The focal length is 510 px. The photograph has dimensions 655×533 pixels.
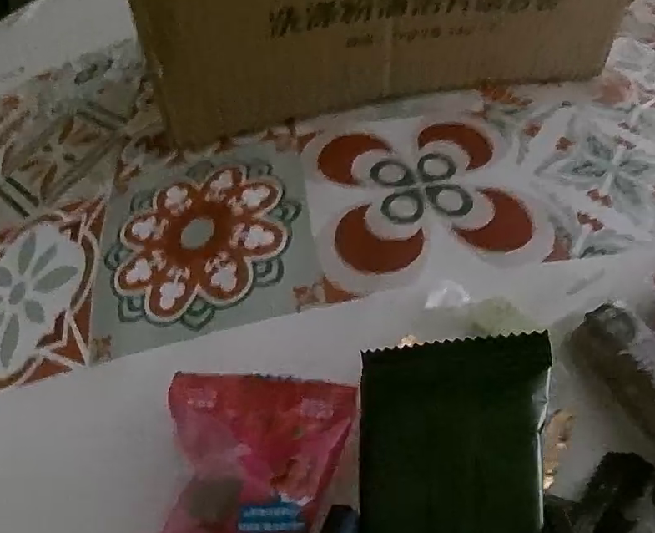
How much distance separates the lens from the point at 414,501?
10.3 centimetres

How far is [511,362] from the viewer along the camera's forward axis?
0.362ft

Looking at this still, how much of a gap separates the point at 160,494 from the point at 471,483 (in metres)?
0.09

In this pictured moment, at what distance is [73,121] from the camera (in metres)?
0.28

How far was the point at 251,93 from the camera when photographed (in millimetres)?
218

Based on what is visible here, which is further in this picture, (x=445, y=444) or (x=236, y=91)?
(x=236, y=91)

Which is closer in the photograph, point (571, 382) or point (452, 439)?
point (452, 439)

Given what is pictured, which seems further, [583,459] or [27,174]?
[27,174]

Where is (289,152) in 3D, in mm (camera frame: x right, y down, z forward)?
(-18, -51, 225)

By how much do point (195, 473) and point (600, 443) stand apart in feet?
0.39

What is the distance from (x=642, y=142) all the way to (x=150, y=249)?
0.23m

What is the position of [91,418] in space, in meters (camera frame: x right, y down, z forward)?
(-0.083, 0.046, 0.157)

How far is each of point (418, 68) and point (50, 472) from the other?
0.22m

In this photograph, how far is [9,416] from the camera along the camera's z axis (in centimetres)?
16.3

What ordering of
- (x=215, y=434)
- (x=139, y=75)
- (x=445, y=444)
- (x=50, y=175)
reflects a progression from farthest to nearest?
(x=139, y=75) > (x=50, y=175) > (x=215, y=434) > (x=445, y=444)

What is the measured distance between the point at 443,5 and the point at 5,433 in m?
0.24

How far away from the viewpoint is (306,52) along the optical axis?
0.681 ft

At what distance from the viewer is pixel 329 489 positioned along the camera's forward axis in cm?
11.9

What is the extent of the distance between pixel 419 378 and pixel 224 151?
0.506ft

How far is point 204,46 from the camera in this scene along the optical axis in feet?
0.63

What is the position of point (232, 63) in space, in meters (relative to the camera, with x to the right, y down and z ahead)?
(-0.043, -0.086, 0.203)

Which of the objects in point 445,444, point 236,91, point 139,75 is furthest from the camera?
point 139,75

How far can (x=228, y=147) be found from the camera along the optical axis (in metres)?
0.23
